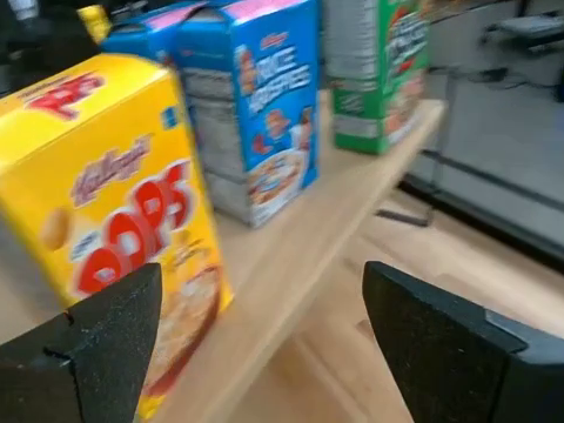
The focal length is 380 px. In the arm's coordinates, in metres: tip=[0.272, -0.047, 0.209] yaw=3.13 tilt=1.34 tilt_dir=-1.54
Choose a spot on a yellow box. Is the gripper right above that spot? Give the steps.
Yellow box: at (118, 212)
Spot straight below the gripper: (292, 416)
Offset right in the image ~ -0.046 m
Offset up in the image ~ 0.025 m
Image right, in the arm's axes = (cos(yaw), sin(yaw)) = (cos(3.13), sin(3.13)) = (-1.000, 0.012)
Image up, in the arm's axes = (-sin(yaw), cos(yaw)) = (-0.012, -1.000)
Move = offset right * image right + offset up * image up = -0.046 * (-1.000, 0.012) + 0.025 * (-0.012, -1.000) = (0.046, -0.026) m
Goal = tip + move = (0.272, -0.047) + (0.046, -0.026) = (0.318, -0.073) m
Length of the move = sqrt(0.046**2 + (-0.026)**2) = 0.053 m
Lined up (within 0.02 m)? 0.053 >= 0.02, so no
